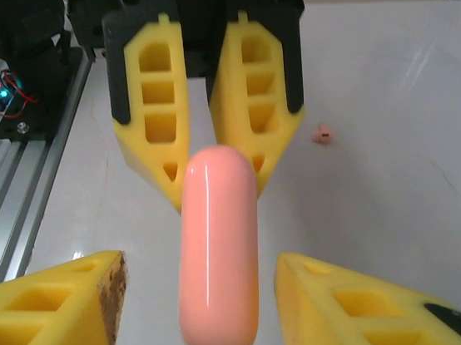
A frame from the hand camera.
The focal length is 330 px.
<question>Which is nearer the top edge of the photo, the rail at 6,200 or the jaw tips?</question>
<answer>the rail at 6,200</answer>
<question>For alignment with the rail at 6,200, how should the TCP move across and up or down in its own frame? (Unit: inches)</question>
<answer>left by 7.8 inches, down by 4.9 inches</answer>
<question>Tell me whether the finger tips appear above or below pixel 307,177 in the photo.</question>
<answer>below</answer>
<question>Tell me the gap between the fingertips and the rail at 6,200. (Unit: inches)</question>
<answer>12.2 inches</answer>
